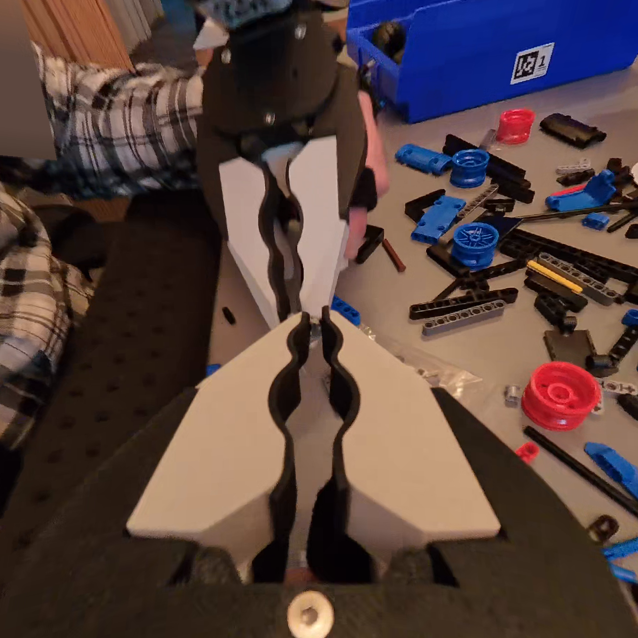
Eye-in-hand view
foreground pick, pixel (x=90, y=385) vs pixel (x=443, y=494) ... pixel (x=443, y=494)
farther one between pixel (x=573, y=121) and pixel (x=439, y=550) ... pixel (x=573, y=121)
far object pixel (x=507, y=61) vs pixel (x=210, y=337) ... pixel (x=507, y=61)
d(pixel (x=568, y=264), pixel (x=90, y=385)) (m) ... 0.32
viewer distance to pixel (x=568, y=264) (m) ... 0.27
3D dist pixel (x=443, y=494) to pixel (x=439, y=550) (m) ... 0.01
